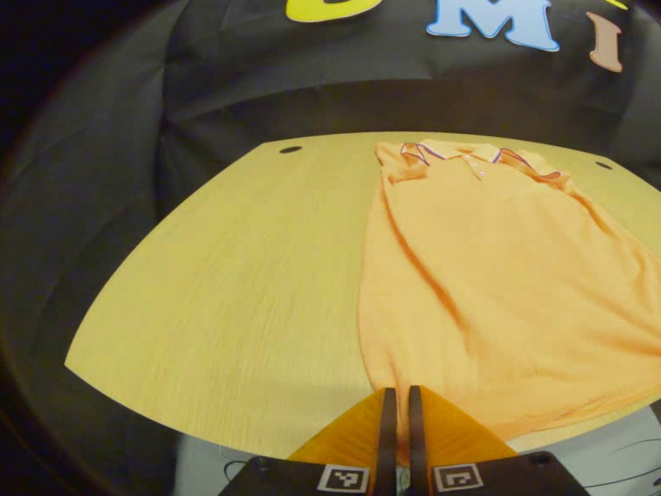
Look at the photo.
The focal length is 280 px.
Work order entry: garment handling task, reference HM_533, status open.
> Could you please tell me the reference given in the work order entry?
The reference in the work order entry is HM_533.
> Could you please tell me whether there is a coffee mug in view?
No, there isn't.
> Roughly how much farther back than pixel (315,411) is pixel (526,302)?
2.9 cm.
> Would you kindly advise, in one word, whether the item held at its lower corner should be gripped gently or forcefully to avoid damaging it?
Gently
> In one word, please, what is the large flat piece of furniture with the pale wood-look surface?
Table
> Assess if pixel (291,76) is at a larger distance from the camera than the wooden tabletop @ (238,282). True or false?
True.
